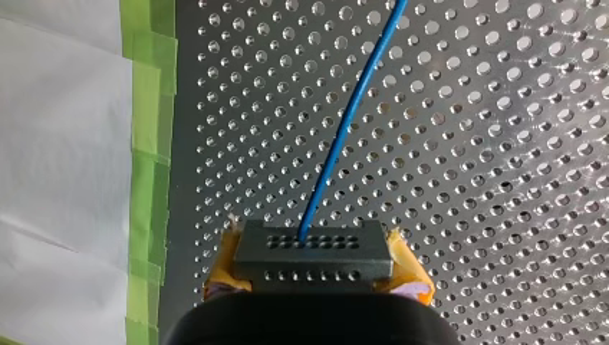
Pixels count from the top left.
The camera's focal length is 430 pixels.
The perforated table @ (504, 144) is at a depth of 31.2 centimetres.
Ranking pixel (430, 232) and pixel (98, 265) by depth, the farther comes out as pixel (98, 265).
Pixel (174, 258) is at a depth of 44.7 centimetres.
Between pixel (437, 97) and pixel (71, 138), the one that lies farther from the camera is pixel (71, 138).
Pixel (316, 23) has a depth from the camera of 31.3 centimetres.
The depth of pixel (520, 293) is 35.7 centimetres.
